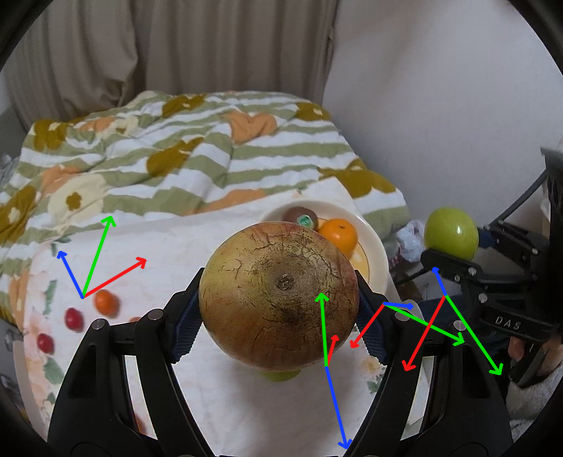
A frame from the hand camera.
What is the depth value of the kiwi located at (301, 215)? From where the picture was taken, the kiwi located at (301, 215) is about 29.1 centimetres away.
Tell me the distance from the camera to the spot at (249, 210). The depth at the spot at (249, 210) is 36.3 centimetres.
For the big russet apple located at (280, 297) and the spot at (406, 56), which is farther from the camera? Given the big russet apple located at (280, 297) and the spot at (406, 56), the farther one from the lens is the spot at (406, 56).
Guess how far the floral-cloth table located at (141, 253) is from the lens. Along the camera's viewing axis, the floral-cloth table located at (141, 253) is 26.9 centimetres out.
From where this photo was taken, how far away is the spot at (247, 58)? The spot at (247, 58) appears at a camera distance of 101.4 centimetres.
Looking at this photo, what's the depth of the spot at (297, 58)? The distance between the lens and the spot at (297, 58) is 108.2 centimetres.
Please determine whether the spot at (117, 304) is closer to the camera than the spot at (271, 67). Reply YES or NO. YES
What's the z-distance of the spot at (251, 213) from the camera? Relative to the camera, the spot at (251, 213) sits at a depth of 35.0 centimetres.
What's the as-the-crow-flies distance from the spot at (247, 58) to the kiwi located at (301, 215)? Measured in 3D, the distance from the spot at (247, 58) to the kiwi located at (301, 215) is 118.6 centimetres.
